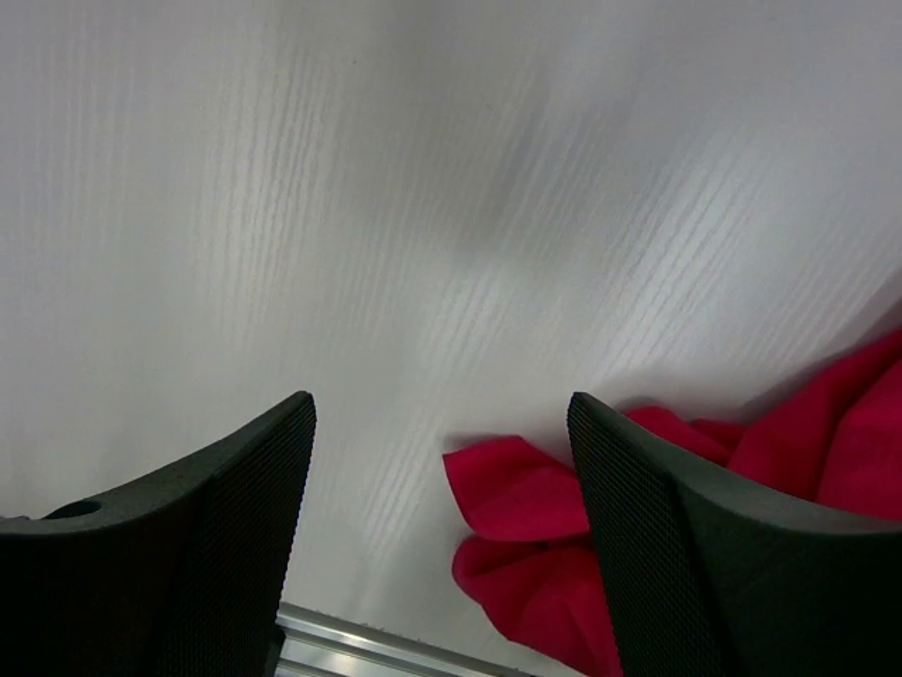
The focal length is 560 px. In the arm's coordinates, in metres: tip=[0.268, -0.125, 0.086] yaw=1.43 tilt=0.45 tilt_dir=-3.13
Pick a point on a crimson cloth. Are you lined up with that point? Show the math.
Crimson cloth: pixel (828, 447)
Spot straight below the gripper: (455, 306)
Gap right in the image ~ 0.139 m
Gap up in the image ~ -0.039 m
Image right, in the arm's axes = (cos(yaw), sin(yaw)) = (cos(1.43), sin(1.43)) = (0.140, 0.990)
Image up, in the arm's axes = (-sin(yaw), cos(yaw)) = (-0.990, 0.140)
Move = gap right * image right + gap up * image up = 0.139 * (0.140, 0.990) + (-0.039) * (-0.990, 0.140) = (0.058, 0.132) m
Goal = tip + move = (0.268, -0.125) + (0.058, 0.132) = (0.326, 0.007) m
Distance to move = sqrt(0.058**2 + 0.132**2) = 0.144 m
Lined up (within 0.02 m)? 0.144 >= 0.02, so no
